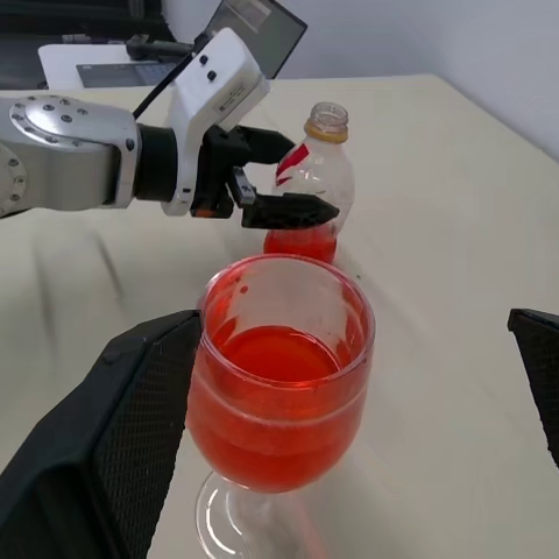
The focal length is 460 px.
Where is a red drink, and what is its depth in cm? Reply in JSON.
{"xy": [277, 384], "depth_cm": 14.2}
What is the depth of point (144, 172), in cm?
28.3
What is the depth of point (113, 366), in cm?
7.1
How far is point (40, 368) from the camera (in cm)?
30.1
